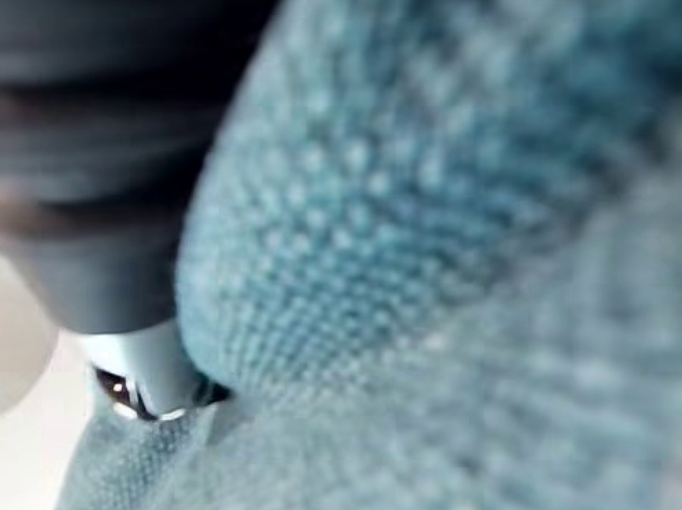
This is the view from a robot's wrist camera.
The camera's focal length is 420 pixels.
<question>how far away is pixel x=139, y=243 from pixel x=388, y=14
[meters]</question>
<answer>0.06 m.</answer>
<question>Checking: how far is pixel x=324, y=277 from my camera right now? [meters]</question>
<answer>0.07 m.</answer>
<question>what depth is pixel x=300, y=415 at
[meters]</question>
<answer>0.07 m.</answer>
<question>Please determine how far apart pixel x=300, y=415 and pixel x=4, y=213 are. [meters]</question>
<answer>0.07 m.</answer>
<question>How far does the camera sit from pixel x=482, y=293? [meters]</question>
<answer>0.06 m.</answer>
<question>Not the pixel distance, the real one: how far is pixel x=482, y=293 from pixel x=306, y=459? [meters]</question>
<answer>0.04 m.</answer>
